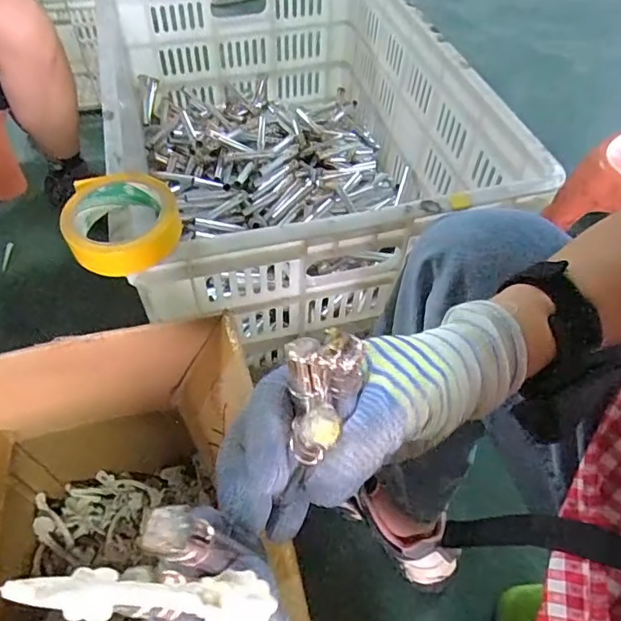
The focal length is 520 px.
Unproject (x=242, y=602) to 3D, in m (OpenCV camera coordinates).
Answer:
(-0.024, 0.102, 0.185)

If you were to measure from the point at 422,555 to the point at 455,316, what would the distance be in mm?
445

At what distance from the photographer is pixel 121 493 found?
65.1 centimetres

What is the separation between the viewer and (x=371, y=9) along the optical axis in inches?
34.38

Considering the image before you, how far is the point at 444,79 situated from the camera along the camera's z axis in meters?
0.699

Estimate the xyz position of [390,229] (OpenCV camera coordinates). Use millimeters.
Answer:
(82, -84, 530)

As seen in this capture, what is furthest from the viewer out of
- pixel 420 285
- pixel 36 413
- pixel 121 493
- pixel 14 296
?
pixel 14 296

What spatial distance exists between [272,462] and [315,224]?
31.3cm

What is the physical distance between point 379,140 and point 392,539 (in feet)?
2.180

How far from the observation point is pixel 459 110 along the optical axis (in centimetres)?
68.6

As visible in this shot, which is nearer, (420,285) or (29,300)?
(420,285)

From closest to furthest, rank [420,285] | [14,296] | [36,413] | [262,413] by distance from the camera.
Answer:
[262,413]
[420,285]
[36,413]
[14,296]

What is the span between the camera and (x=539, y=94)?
1.385 m

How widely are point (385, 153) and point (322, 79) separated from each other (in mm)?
257

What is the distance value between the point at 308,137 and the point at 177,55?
285 millimetres

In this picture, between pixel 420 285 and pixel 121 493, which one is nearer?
pixel 420 285

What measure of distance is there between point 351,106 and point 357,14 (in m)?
0.162

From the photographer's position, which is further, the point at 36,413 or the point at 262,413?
the point at 36,413

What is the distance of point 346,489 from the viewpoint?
230 mm

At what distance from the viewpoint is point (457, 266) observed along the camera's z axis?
0.405 m

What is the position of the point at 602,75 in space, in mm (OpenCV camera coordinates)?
(786, -635, 1386)

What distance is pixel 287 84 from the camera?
1.042 meters

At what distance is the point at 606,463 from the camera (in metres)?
0.380
